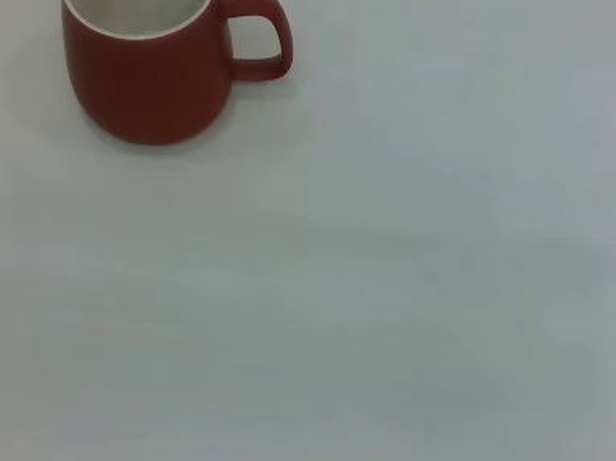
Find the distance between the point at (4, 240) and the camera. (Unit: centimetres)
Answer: 54.3 cm.
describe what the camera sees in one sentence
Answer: A dark red mug with a pale inside sits on a plain, light grey-white surface, partly cut off by the edge of the frame.
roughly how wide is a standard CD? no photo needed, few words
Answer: about 12 cm across
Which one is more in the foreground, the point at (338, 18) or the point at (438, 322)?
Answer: The point at (438, 322).
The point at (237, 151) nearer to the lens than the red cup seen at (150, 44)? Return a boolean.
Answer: False
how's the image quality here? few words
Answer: a bit soft, with even lighting
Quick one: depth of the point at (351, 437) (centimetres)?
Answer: 49.0 cm.
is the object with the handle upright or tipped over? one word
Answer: upright
